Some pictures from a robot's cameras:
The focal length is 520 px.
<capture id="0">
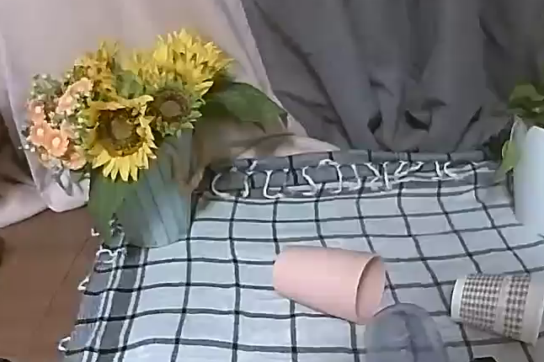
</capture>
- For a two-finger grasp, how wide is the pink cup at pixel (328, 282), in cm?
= 6.8
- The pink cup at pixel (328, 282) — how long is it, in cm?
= 12.3
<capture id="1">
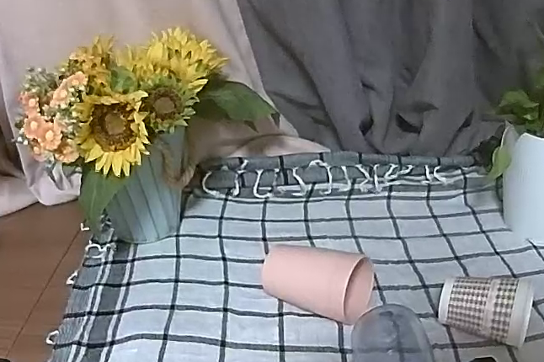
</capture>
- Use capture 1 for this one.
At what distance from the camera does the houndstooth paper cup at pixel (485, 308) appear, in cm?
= 46.3
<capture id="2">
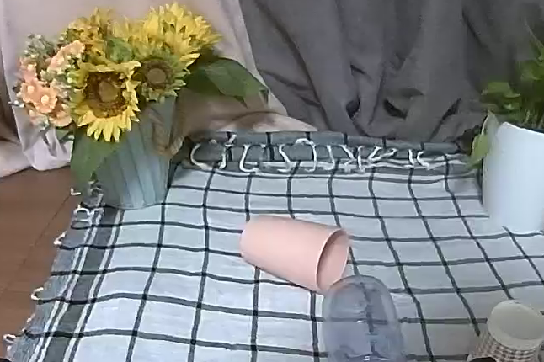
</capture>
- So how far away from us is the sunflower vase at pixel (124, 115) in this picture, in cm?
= 57.1
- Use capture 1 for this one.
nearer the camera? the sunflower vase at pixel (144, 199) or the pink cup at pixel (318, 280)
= pink cup
